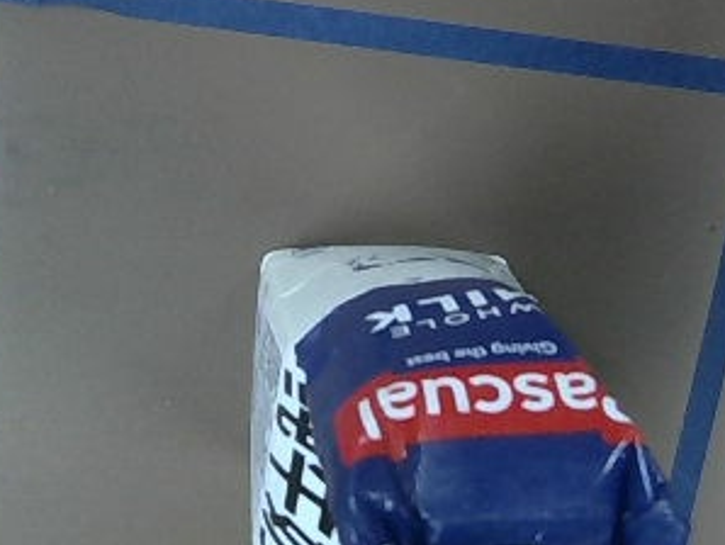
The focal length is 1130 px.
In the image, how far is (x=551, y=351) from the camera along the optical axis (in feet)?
0.649

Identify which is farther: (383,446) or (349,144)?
(349,144)

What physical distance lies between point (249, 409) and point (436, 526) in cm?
18.9

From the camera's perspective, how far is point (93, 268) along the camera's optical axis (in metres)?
0.342

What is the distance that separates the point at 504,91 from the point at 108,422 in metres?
0.159

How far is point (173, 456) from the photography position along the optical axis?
14.11 inches

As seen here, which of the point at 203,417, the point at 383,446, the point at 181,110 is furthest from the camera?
the point at 203,417

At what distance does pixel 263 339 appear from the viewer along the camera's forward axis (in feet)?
0.984

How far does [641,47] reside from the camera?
13.40 inches

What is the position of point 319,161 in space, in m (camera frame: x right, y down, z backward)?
(-0.013, -0.033, -0.340)

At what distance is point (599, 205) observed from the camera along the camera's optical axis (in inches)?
13.80

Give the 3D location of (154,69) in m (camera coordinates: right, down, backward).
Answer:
(-0.061, -0.059, -0.330)

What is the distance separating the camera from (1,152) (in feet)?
1.090

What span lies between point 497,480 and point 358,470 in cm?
2.2

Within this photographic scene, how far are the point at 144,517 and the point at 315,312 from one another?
0.476ft

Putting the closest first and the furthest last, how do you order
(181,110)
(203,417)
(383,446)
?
(383,446)
(181,110)
(203,417)

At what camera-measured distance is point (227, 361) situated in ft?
1.157

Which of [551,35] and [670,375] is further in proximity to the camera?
[670,375]

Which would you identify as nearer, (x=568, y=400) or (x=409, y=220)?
(x=568, y=400)

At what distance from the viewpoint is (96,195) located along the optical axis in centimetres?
33.7

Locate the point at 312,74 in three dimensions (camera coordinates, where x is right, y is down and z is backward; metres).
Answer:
(-0.015, -0.058, -0.334)

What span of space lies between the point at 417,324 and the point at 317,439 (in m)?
0.030

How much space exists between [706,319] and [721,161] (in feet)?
0.164
